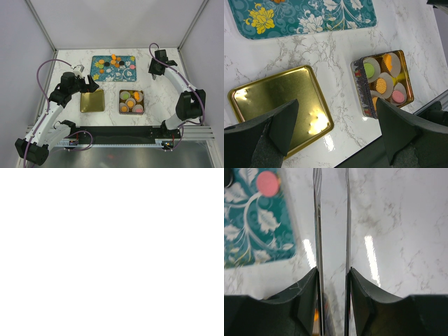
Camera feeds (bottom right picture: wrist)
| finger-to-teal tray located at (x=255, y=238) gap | 9.0 inches |
